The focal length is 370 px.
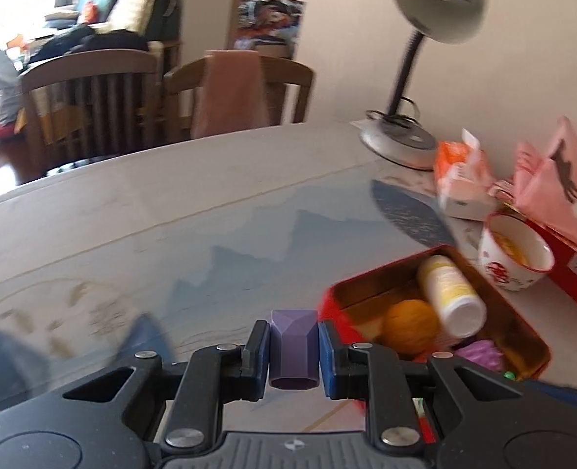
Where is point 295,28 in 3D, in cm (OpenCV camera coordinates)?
(6.2, -196.0, 311.8)

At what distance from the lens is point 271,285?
38.5 cm

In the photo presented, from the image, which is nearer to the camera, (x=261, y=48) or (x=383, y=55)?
(x=383, y=55)

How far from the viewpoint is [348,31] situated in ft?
3.08

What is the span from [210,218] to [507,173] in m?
0.65

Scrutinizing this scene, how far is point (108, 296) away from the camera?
1.102 ft

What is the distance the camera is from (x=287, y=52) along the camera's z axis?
122.47 inches

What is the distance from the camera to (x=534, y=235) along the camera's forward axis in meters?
0.45

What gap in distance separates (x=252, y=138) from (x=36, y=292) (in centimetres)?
43.2

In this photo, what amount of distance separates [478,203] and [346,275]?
267 mm

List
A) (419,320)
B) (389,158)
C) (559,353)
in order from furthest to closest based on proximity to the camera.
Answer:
(389,158), (559,353), (419,320)

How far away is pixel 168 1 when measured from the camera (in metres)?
1.58

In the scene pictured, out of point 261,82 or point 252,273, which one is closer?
point 252,273

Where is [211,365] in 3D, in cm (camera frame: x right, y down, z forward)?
(-2.0, 3.4, 9.1)

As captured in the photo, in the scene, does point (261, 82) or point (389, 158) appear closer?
point (389, 158)

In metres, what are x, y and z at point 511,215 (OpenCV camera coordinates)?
(0.339, -0.031, 0.484)

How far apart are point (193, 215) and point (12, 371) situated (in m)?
0.28

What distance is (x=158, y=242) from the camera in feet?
1.32

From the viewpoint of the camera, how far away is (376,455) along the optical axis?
0.180 feet

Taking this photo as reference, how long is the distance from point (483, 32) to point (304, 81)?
0.54m

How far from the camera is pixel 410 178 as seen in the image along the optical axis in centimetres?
61.8

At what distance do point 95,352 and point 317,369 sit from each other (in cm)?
25.3

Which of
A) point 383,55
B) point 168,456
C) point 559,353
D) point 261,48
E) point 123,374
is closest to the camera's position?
point 168,456
